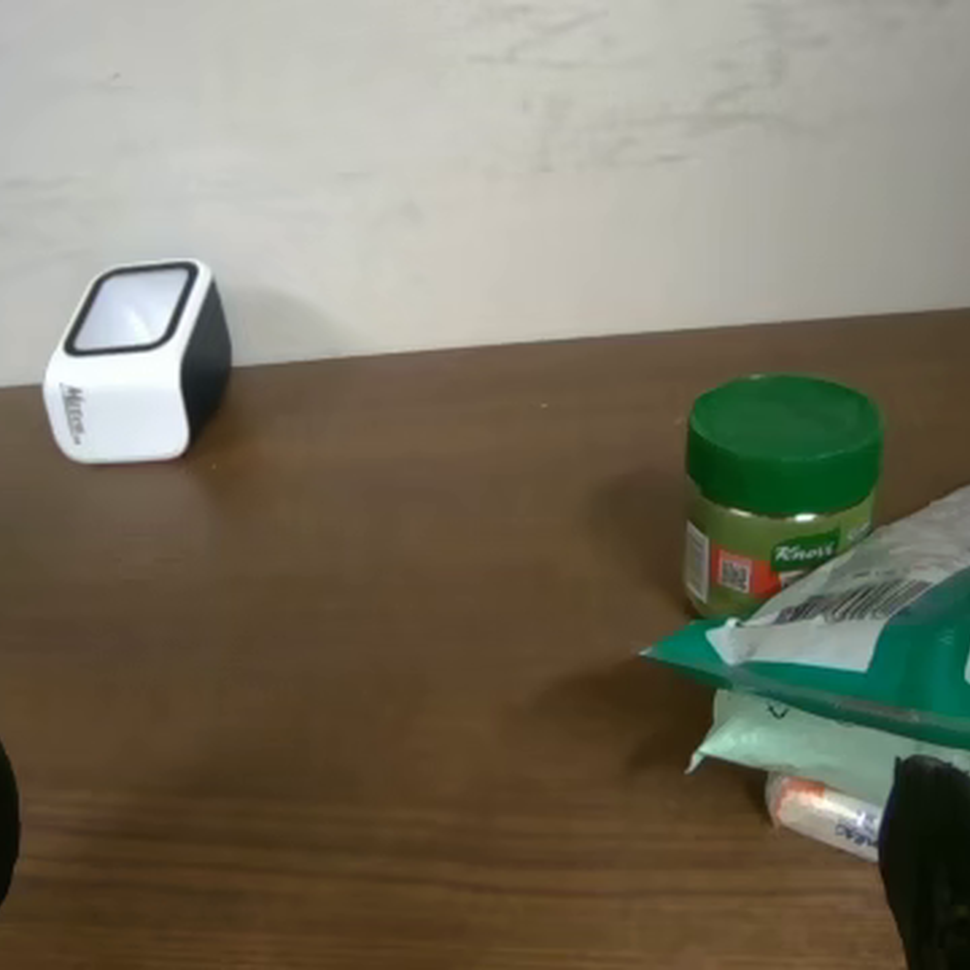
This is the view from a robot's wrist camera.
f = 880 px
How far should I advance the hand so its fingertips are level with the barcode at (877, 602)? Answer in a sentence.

Ignoring sideways offset, the barcode at (877, 602) is ahead of the fingertips along the gripper's axis by 4.9 in.

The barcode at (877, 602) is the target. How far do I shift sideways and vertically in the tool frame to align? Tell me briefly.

You'd move 4.6 in to the right and 2.1 in down.

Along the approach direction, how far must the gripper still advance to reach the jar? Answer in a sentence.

The approach-axis offset between the TCP and the jar is 8.4 in.

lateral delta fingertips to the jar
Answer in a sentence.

Laterally, the jar lies away from the gripper tips by 4.9 in to the right.

